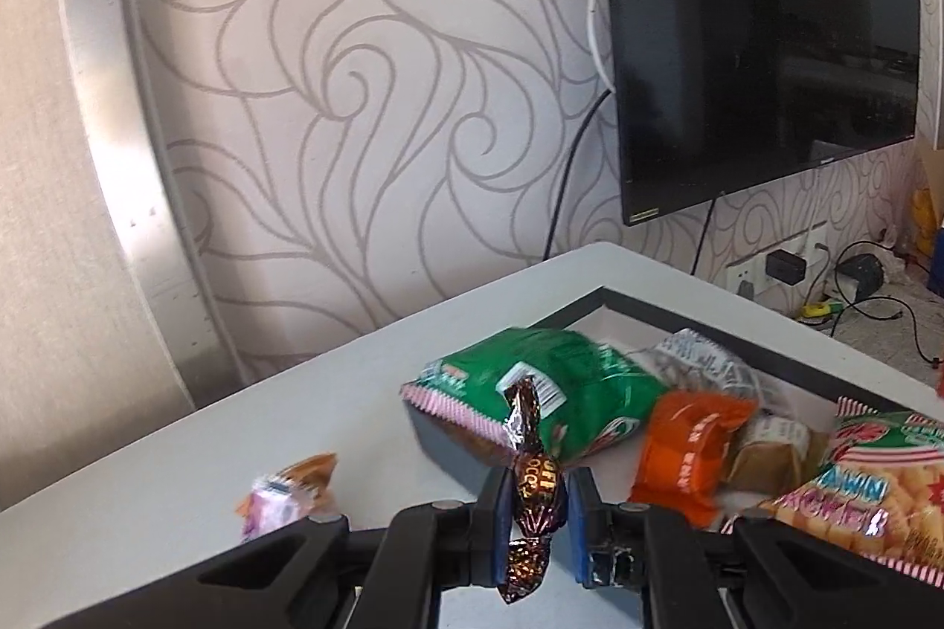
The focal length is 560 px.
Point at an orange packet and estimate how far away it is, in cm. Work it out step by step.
Position in the image: (692, 425)
Endpoints: (646, 434), (723, 463)
Apparent size = sqrt((723 - 646)^2 + (463 - 434)^2) = 82 px
True size: about 4.0 cm
Depth = focal length * true size / apparent size = 560 * 4.0 / 82 = 27.3 cm
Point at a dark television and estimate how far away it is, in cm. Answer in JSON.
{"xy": [763, 10], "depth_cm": 59.9}
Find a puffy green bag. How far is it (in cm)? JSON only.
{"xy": [593, 395], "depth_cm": 27.7}
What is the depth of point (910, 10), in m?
0.812
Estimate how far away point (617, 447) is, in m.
0.315
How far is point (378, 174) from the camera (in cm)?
52.7
